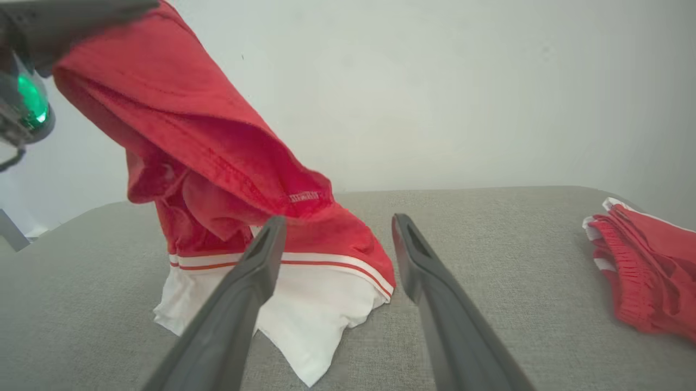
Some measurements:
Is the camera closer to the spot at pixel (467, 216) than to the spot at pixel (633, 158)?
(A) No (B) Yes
B
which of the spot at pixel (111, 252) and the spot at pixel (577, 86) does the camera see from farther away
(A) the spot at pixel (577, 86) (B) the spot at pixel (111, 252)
A
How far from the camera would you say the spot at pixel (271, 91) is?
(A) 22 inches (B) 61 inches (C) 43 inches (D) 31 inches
A
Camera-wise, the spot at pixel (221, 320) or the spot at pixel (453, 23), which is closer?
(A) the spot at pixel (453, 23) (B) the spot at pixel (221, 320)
B
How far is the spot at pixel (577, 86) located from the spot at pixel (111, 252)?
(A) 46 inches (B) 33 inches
B
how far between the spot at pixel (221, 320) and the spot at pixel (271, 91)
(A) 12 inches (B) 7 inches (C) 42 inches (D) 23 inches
D
